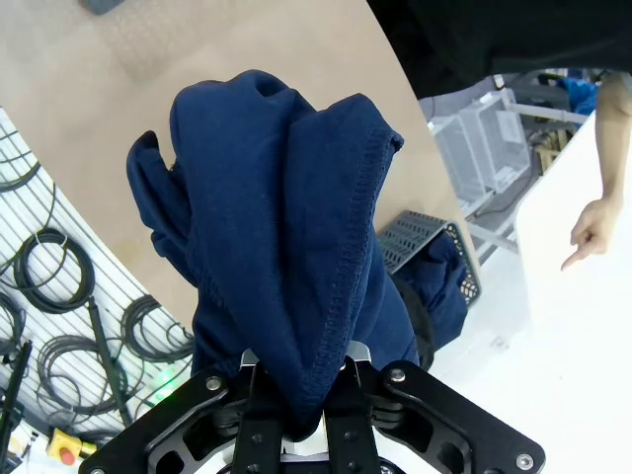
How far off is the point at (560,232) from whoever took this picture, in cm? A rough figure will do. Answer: 101cm
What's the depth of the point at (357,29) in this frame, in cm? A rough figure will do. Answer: 55cm
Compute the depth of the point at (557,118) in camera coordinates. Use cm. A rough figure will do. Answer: 158cm
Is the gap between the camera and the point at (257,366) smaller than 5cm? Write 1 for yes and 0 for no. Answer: 0
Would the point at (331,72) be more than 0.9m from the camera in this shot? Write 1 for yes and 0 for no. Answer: 0
